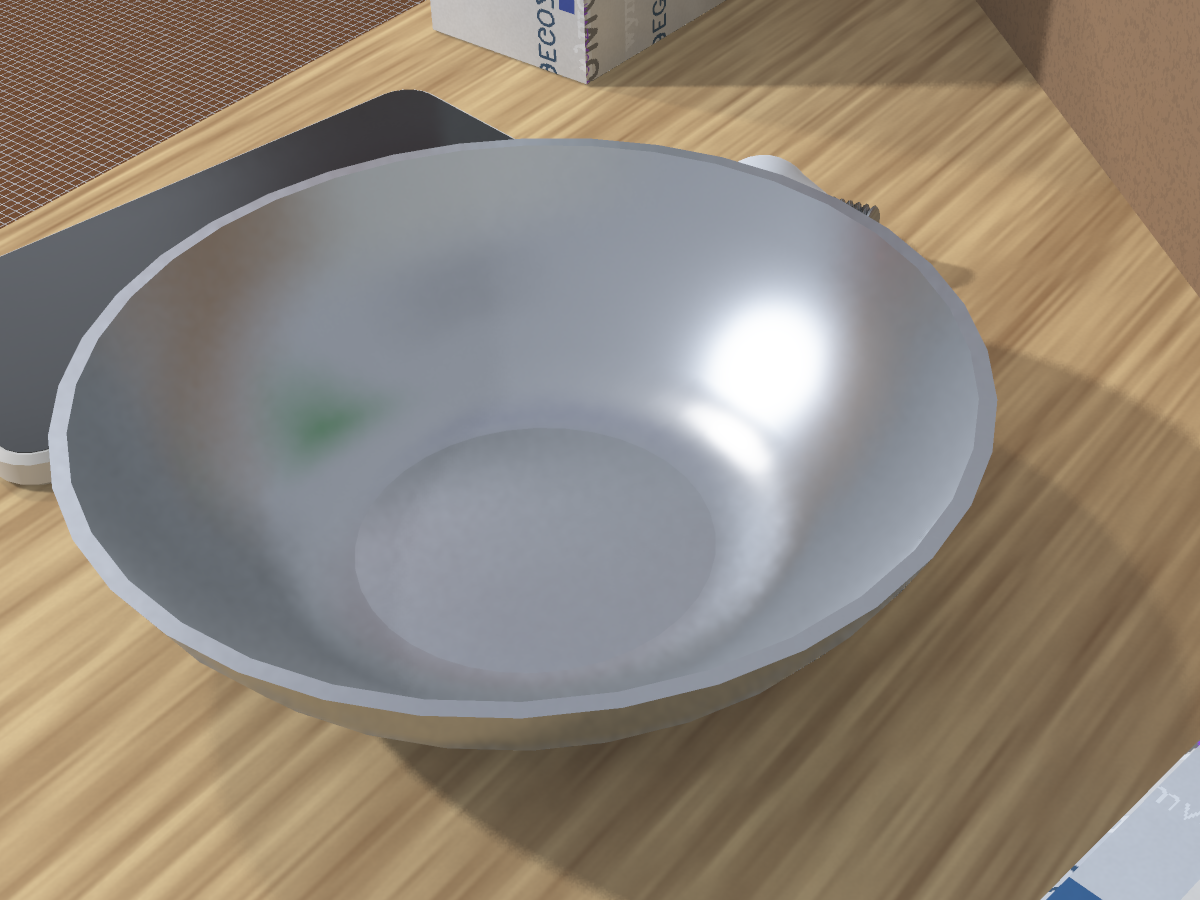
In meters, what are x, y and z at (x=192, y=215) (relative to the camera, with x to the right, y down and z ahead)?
(-0.096, -0.055, 0.405)

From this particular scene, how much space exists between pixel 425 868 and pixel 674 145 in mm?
230

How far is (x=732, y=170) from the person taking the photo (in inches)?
13.58

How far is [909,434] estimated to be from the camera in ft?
1.000

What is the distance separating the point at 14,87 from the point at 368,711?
1981 mm

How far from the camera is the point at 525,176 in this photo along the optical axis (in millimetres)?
356

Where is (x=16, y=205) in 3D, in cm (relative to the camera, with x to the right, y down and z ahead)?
(-62.3, -26.1, 183.4)

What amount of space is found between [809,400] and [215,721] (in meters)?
0.125

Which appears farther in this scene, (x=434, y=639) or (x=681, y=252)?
(x=681, y=252)

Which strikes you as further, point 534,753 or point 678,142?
point 678,142

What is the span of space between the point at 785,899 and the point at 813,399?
10.4cm

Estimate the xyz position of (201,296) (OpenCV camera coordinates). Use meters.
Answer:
(-0.076, -0.029, 0.329)

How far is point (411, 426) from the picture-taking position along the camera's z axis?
1.136ft

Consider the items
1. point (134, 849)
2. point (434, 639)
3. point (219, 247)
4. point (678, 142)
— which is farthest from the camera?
point (678, 142)

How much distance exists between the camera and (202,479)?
314 mm

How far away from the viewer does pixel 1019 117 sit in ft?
1.470

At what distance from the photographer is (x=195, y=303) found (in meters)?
0.328

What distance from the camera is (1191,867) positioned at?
23.3 cm

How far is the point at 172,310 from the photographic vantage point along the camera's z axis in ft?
1.058

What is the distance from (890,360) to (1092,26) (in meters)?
0.153

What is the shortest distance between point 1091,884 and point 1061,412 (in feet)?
0.462

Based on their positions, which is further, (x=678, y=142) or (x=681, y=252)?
(x=678, y=142)

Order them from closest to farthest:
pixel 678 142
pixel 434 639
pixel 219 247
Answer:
pixel 434 639 < pixel 219 247 < pixel 678 142
